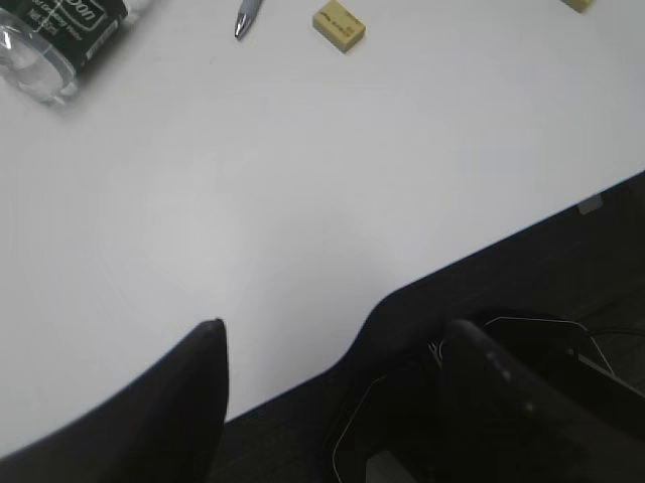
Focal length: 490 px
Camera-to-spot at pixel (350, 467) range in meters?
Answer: 0.869 m
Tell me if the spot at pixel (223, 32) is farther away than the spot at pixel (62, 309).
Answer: yes
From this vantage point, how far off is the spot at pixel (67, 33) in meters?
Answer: 0.294 m
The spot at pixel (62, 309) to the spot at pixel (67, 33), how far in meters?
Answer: 0.163 m
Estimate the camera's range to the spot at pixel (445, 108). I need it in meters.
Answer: 0.344 m
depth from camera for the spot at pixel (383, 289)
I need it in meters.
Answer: 0.309 m
